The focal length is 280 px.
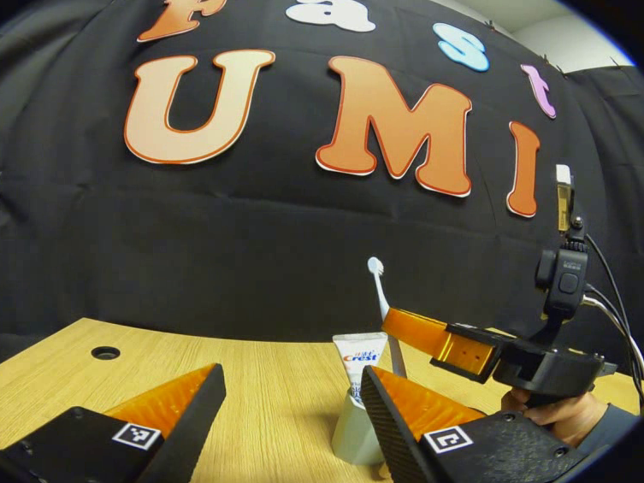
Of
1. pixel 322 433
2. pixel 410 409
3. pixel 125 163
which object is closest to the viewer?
pixel 410 409

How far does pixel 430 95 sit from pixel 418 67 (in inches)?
3.93

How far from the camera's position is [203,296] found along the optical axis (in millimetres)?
525

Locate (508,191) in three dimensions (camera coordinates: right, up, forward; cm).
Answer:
(54.0, 16.7, 64.1)

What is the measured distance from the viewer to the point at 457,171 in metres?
0.594

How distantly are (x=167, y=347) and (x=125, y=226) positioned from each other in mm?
301

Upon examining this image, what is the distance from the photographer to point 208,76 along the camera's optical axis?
453mm

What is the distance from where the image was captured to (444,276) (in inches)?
24.93

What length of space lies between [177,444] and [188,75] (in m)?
0.673

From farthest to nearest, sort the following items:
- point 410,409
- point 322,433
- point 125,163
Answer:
1. point 125,163
2. point 322,433
3. point 410,409

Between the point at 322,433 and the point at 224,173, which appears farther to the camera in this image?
the point at 224,173

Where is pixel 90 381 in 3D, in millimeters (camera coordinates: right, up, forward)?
(-342, -241, 245)

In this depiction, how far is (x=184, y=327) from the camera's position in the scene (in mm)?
528

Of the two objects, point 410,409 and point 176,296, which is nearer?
point 410,409

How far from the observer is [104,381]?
0.260 metres

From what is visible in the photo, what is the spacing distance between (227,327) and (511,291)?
0.835 meters

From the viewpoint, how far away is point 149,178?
0.464m

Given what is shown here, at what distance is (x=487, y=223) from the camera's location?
638 millimetres

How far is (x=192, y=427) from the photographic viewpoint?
0.247ft

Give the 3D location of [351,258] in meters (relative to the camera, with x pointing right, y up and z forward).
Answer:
(0.062, -0.041, 0.575)

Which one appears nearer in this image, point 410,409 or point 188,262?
point 410,409

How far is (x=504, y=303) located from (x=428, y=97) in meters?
0.706

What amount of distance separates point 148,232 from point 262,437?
18.78 inches
